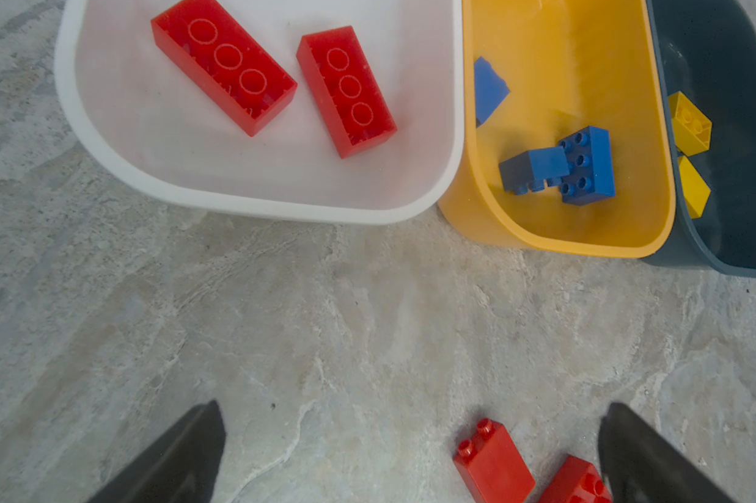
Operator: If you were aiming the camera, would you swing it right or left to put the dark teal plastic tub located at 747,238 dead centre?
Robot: right
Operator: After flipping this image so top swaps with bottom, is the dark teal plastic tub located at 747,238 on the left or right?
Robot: right
